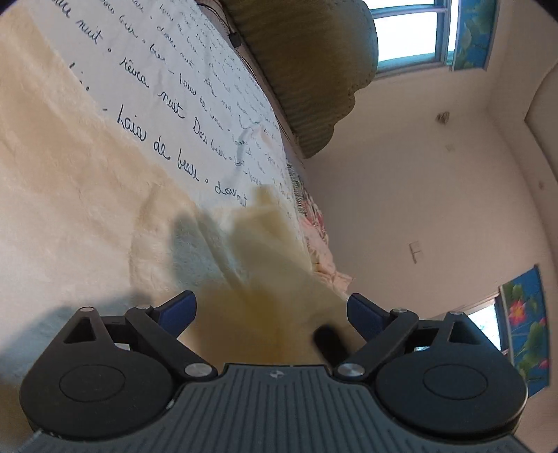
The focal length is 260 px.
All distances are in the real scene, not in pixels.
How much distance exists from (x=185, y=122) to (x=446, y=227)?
2.303 meters

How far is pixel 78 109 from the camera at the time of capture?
0.356ft

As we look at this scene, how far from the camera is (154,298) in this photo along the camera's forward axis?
14.6 centimetres

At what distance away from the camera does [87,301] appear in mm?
99

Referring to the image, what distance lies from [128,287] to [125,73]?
0.186 m

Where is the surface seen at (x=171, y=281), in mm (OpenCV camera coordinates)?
(-71, 33, 166)

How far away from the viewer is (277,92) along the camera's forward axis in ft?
5.339

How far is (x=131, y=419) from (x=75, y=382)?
0.021 m

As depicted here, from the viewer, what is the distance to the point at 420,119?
7.021ft

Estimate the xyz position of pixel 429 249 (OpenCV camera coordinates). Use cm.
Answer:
(131.1, 13.1, 194.0)

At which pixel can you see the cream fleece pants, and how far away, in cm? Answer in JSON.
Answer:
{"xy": [80, 195], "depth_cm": 10.9}

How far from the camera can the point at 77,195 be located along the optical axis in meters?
0.107

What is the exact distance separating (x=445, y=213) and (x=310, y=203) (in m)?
1.435

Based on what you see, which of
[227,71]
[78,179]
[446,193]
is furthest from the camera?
[446,193]

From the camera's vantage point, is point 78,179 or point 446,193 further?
point 446,193

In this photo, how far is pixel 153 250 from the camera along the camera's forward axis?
0.159 m

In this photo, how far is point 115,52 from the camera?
0.516 feet

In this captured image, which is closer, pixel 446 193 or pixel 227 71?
pixel 227 71
